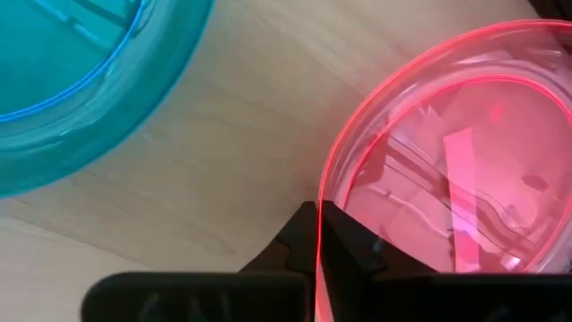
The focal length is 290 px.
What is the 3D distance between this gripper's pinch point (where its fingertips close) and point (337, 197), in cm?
1.3

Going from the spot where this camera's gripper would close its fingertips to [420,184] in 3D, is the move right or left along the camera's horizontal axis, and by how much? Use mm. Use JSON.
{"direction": "right", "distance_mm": 48}

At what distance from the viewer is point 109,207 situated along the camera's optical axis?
0.097 m

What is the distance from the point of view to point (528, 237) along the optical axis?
144 mm

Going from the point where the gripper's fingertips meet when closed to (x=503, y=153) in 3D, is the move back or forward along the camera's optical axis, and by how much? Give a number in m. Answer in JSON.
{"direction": "forward", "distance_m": 0.022}

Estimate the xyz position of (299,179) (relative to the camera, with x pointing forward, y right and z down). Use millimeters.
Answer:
(108, 5, 6)

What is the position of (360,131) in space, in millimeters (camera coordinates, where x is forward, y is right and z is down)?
(114, 29, -12)

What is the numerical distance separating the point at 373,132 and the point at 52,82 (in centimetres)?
10.8

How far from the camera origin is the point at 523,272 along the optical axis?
0.147 meters

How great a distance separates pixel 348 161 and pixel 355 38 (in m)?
0.045

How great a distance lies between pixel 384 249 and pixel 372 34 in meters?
0.071

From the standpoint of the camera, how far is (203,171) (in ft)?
0.327

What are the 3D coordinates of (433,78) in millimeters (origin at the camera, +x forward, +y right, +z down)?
(117, 60, -34)

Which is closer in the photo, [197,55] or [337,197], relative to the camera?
[197,55]

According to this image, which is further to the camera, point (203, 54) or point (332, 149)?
point (332, 149)

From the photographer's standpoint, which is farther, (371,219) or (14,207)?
(371,219)

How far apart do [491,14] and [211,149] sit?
0.112 meters

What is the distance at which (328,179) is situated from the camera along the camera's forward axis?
113 mm

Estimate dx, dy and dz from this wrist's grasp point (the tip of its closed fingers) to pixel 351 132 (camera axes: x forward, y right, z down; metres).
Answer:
(0.004, 0.015, -0.030)

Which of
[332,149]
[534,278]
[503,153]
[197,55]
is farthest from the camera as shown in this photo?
[503,153]

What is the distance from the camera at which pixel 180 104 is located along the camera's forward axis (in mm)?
91

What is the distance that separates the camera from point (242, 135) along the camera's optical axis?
0.099 metres

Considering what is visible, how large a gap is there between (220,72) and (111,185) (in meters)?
0.051

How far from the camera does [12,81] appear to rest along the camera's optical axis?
80mm

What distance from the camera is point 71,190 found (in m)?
0.092

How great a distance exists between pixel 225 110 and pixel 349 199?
0.061 metres

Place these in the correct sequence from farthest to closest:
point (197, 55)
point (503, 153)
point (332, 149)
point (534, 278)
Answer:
point (503, 153) > point (332, 149) > point (197, 55) > point (534, 278)
